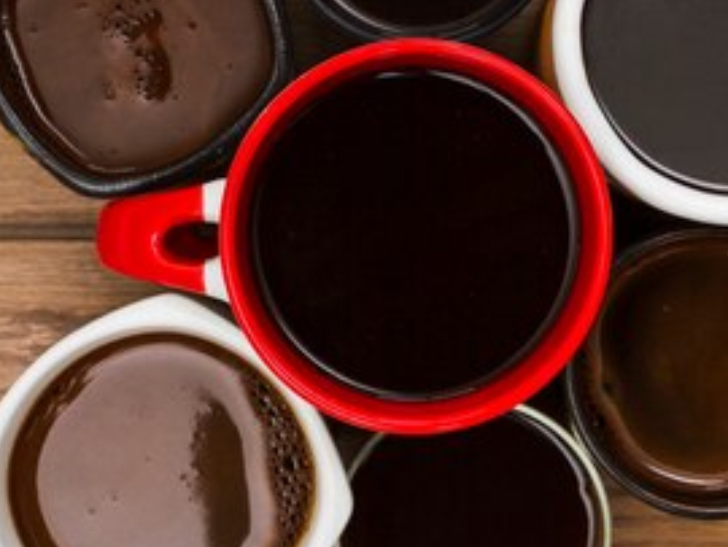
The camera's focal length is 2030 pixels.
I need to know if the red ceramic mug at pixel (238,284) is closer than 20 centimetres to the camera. nope
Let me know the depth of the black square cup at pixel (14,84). about 47.6 centimetres
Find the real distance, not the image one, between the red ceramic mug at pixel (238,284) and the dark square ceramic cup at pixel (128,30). about 8.2 centimetres
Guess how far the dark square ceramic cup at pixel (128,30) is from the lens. about 48.0 centimetres
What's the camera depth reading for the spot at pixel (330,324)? about 44.7 centimetres
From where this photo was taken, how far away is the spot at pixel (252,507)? about 49.1 centimetres
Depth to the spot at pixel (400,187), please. about 44.8 centimetres
